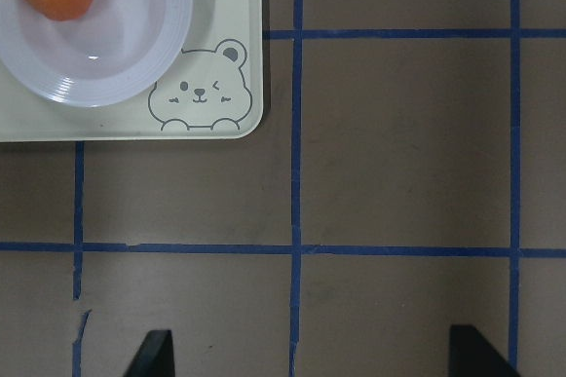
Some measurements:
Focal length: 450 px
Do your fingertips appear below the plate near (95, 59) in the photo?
Yes.
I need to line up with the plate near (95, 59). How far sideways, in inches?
Should be 8.3 inches to the left.
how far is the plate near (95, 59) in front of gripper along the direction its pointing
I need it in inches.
14.2 inches ahead.
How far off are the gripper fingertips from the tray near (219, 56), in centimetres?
Approximately 39.7 centimetres.
